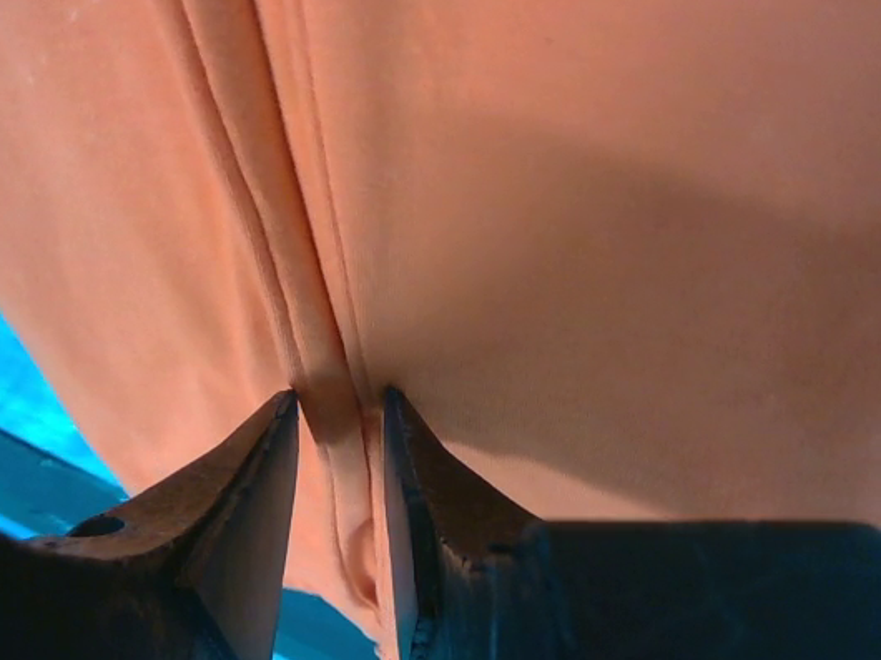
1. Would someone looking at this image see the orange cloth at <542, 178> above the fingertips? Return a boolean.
true
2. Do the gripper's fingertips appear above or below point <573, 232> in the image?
below
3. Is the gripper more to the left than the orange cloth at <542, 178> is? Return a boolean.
true
